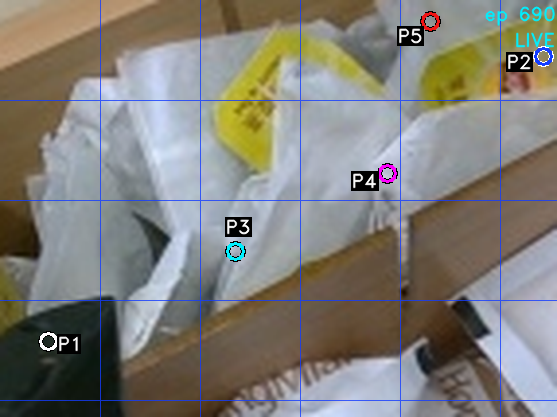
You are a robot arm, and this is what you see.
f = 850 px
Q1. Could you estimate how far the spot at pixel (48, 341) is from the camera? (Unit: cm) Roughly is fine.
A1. 8

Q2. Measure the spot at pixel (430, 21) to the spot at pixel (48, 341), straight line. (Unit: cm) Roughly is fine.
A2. 11

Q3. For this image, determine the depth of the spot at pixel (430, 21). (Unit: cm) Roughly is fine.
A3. 17

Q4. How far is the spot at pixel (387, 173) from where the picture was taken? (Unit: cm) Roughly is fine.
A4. 16

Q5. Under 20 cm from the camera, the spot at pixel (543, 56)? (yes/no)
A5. yes

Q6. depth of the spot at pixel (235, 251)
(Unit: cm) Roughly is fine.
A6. 16

